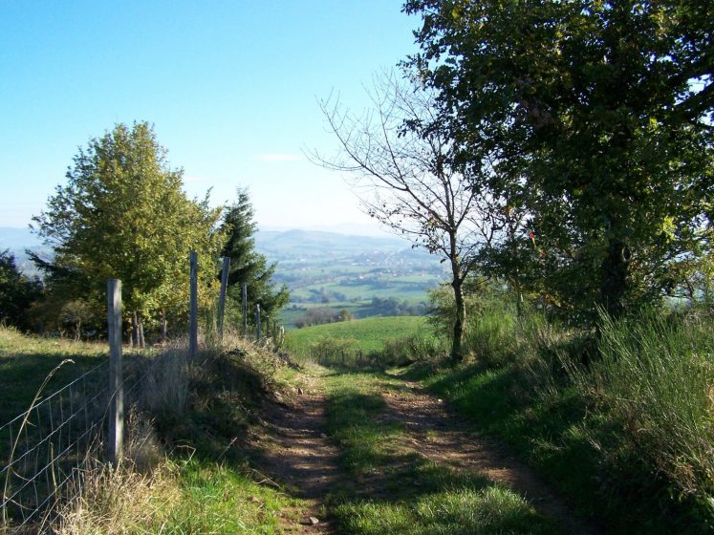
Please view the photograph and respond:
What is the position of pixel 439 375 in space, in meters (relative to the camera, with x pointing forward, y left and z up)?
(13.49, -2.10, -2.77)

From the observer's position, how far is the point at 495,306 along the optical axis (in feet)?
52.7

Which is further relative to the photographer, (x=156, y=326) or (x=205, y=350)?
(x=156, y=326)

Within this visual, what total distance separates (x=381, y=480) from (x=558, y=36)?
5979 millimetres

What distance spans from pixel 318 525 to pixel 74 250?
18.3 meters

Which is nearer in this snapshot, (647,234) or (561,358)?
(647,234)

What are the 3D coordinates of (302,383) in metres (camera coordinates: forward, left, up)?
(11.40, 1.17, -2.50)

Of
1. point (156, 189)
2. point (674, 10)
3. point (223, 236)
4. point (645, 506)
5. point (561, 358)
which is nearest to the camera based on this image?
point (645, 506)

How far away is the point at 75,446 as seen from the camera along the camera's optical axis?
190 inches

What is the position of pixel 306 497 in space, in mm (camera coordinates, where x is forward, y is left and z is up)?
(5197, 498, -2259)

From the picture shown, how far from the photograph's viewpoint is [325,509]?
4841 millimetres

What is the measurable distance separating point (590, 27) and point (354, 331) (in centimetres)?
4720

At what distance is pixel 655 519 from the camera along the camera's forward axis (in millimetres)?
3967

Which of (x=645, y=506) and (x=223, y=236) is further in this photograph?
(x=223, y=236)

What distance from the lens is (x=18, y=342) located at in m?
11.6

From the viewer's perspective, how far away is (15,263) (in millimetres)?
33308

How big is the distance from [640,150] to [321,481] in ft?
16.8

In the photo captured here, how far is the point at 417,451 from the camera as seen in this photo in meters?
6.45

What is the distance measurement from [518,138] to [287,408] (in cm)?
566

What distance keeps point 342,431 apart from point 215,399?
5.80 feet

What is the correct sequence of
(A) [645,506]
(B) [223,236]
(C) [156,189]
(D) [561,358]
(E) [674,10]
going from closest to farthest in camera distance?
(A) [645,506]
(E) [674,10]
(D) [561,358]
(C) [156,189]
(B) [223,236]

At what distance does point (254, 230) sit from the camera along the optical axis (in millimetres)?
40240

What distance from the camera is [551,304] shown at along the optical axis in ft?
33.1
